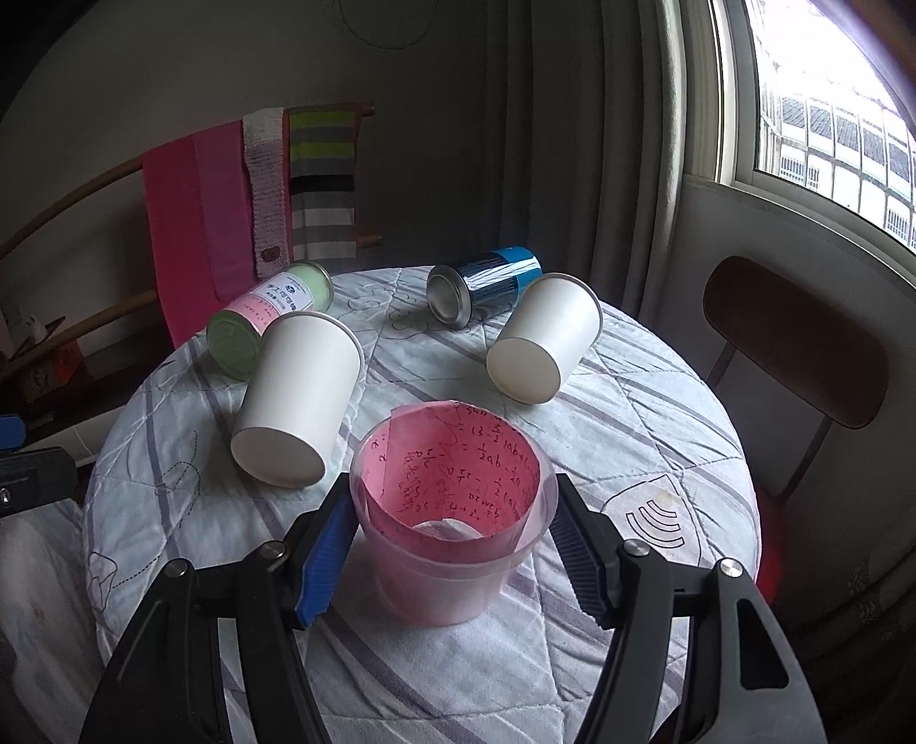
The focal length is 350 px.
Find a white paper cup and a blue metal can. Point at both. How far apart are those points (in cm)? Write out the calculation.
White paper cup: pixel (310, 365), depth ≈ 17.8 cm
Blue metal can: pixel (488, 283), depth ≈ 30.8 cm
Gap across the image ≈ 13.7 cm
Depth gap = 30.8 - 17.8 = 13.0 cm
Total distance = √(gap across the image² + depth gap²) = √(13.7² + 13.0²) = 18.9 cm
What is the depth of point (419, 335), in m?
0.314
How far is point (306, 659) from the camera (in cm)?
10.0
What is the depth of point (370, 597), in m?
0.126
